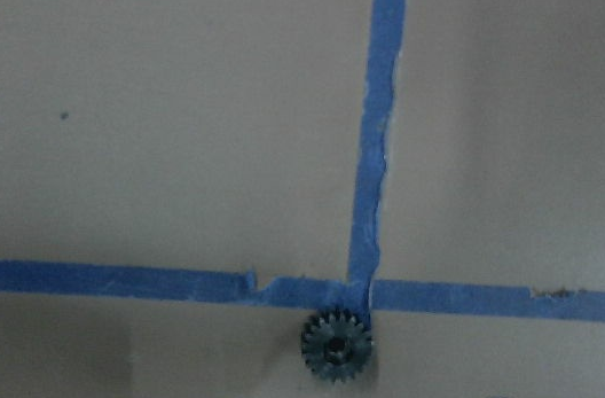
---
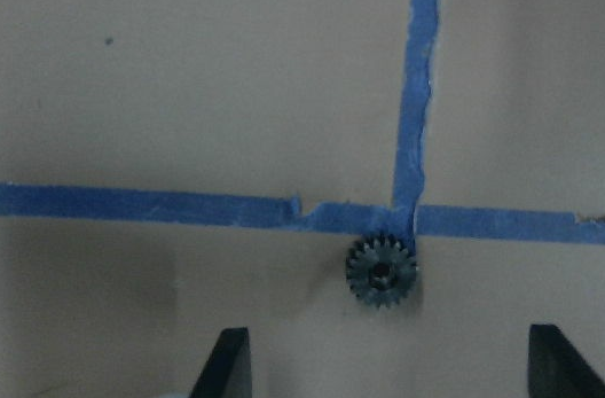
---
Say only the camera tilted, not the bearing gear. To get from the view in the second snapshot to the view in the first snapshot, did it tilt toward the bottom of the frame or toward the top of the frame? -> toward the top of the frame
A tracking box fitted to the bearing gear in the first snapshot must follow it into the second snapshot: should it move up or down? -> up
